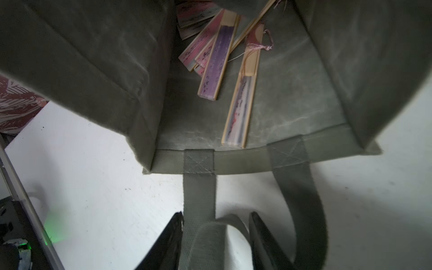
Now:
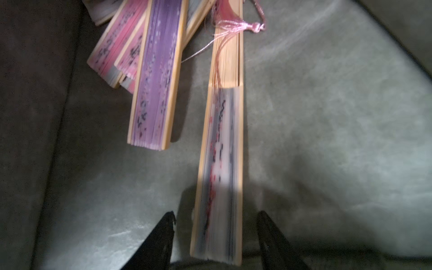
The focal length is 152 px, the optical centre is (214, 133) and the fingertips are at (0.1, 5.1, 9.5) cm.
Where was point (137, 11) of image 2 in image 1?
[208, 35]
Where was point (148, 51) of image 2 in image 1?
[213, 54]
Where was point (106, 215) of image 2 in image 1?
[184, 124]
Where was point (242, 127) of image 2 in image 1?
[253, 93]
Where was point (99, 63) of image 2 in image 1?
[184, 58]
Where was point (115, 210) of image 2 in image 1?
[188, 124]
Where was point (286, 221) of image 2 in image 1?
[268, 132]
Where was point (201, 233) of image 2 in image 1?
[227, 134]
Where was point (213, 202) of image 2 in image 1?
[234, 123]
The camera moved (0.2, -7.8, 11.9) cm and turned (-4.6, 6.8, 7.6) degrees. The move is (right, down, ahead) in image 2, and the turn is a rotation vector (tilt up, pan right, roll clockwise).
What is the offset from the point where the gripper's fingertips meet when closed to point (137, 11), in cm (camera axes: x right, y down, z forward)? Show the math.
Same point in image 1: (208, 35)
Lens distortion: small, but non-square pixels can throw off triangulation
Depth ≈ 11.9 cm
Right of the camera ≈ -6.0 cm
Down from the camera ≈ -9.0 cm
Offset = (right, down, depth) − fingertips = (-6.0, -9.0, 11.9) − (0.1, 5.1, 9.5) = (-6.1, -14.1, 2.4) cm
If I closed now, would that point be between the fingertips? no
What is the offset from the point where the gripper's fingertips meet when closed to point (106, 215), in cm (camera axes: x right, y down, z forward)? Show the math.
Same point in image 1: (184, 124)
Lens distortion: small
With the camera's turn undone = (184, 124) rotated by (4.6, -6.8, -7.6) degrees = (163, 117)
Parallax in y = 117 − 215 = -98 px
Pixels from centre = 117 − 133 = -16 px
Depth = (focal length × move down − pixels from centre × move ahead) ÷ parallax = (152 × (-7.8) − (-16) × 11.9) ÷ (-98) = (-1185.6 − (-190.4)) ÷ (-98) = -995.2 ÷ (-98) = 10.2 cm
Right of the camera ≈ -7.3 cm
Down from the camera ≈ 5.2 cm
Offset = (right, down, depth) − fingertips = (-7.3, 5.2, 10.2) − (0.1, 5.1, 9.5) = (-7.4, 0.1, 0.7) cm
If I closed now, would that point be between the fingertips? no
